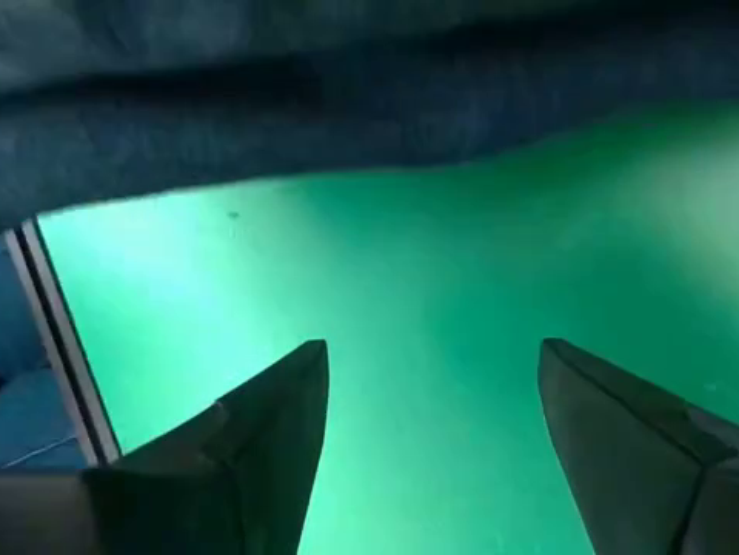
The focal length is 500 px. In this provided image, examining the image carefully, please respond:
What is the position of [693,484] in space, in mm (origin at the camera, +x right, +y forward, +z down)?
(41, 61, 26)

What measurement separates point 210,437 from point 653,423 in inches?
2.34

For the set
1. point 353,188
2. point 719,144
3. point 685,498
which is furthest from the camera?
point 353,188

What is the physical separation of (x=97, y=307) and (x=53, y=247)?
0.115 feet

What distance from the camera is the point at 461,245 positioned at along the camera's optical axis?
0.143m

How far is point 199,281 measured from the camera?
0.187 meters

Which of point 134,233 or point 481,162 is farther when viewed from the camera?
point 134,233

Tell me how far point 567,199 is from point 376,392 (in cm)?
8.2

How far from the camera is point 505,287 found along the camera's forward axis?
0.453 ft

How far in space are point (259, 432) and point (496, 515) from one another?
11.0cm

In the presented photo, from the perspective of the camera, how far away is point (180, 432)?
65 mm

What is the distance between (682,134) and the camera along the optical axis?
116 millimetres

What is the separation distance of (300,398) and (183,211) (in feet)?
0.421

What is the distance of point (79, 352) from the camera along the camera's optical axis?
21.4cm

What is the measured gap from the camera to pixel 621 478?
7.6 cm

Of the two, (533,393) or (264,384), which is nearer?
(264,384)

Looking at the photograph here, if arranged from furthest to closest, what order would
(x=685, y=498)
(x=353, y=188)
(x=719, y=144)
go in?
(x=353, y=188) > (x=719, y=144) > (x=685, y=498)

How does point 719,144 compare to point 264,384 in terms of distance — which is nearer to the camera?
point 264,384

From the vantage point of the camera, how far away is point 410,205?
14.8 centimetres

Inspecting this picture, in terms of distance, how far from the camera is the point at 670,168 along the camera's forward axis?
0.387 ft

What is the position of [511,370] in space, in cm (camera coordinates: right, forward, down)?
(4.1, 14.0, 2.7)

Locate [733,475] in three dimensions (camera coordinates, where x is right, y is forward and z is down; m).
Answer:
(0.040, 0.052, 0.022)

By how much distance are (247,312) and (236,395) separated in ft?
0.352
